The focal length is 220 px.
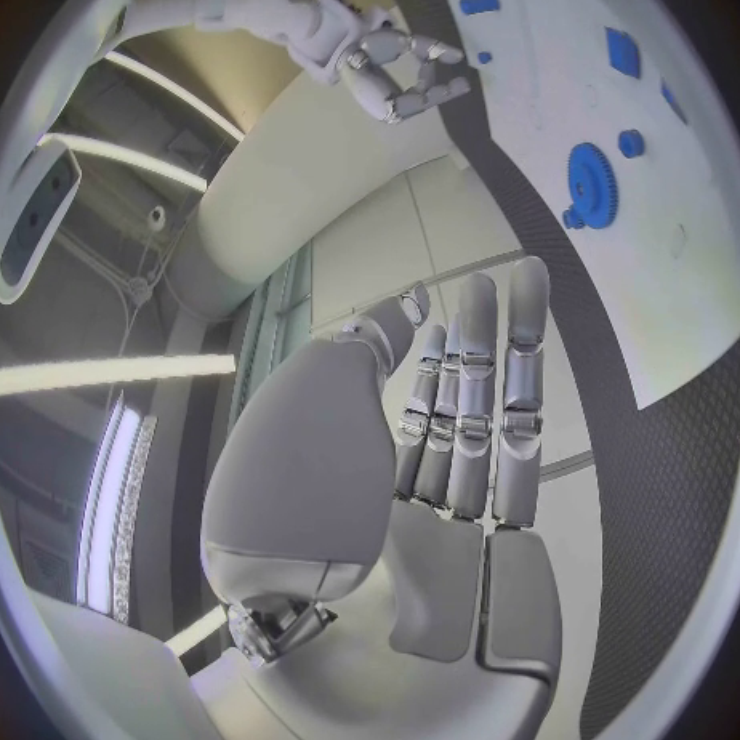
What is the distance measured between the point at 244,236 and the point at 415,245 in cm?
109.7

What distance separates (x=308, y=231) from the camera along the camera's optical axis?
1284mm

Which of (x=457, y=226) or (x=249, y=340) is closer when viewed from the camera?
(x=457, y=226)

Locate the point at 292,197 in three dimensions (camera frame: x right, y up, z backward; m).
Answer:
(-0.450, 0.803, -1.077)

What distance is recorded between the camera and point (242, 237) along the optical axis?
118.2 cm

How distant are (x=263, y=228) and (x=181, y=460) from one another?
160.0 centimetres

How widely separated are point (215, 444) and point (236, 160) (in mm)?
1645

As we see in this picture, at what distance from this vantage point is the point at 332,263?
154.1 cm

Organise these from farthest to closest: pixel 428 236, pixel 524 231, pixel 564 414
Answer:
pixel 428 236 → pixel 564 414 → pixel 524 231

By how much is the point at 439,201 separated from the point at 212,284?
5.654 feet

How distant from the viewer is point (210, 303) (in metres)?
1.51

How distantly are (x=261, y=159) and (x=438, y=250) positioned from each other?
1100 millimetres

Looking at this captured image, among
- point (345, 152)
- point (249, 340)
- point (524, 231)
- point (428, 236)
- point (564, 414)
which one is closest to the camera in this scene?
point (524, 231)

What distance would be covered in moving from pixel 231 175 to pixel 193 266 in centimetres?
63.2

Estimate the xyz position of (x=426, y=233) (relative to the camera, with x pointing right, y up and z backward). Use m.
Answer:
(0.352, 0.681, -1.231)

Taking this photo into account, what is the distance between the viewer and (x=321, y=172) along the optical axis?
100.8 cm

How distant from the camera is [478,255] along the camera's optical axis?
1.05 metres

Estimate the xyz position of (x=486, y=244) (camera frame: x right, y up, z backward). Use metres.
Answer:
(0.646, 0.563, -1.044)

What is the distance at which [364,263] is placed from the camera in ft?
4.56

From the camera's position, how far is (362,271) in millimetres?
1376

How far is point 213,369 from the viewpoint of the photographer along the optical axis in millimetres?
1158

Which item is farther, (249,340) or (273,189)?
(249,340)
